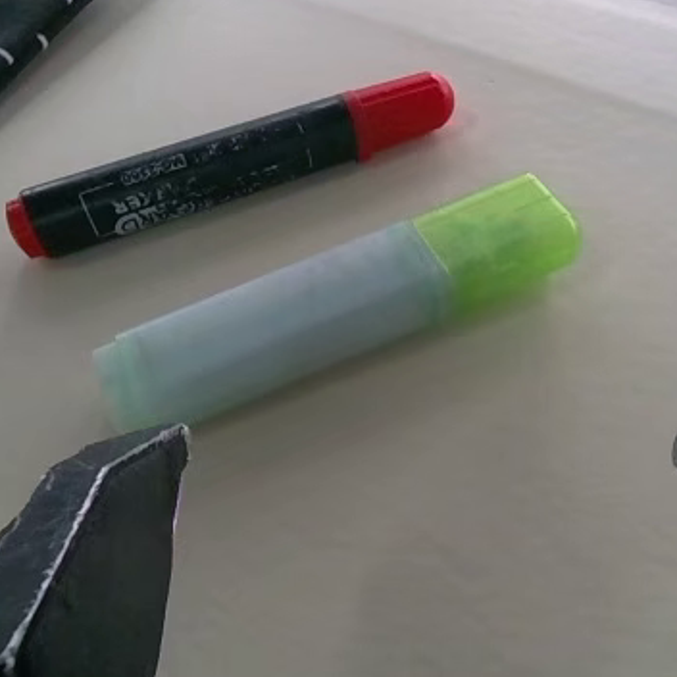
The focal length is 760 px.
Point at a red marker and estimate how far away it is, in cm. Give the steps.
Pixel: (68, 214)
Edges: (13, 232), (453, 94)
Size in pixels = √((453 − 13)² + (232 − 94)²) = 461 px
Actual size ≈ 11.8 cm
Depth = focal length × actual size ÷ size in pixels = 760 × 11.8 ÷ 461 = 19.5 cm
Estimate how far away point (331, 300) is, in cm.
15.7
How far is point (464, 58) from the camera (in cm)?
22.7
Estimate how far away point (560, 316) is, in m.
0.17
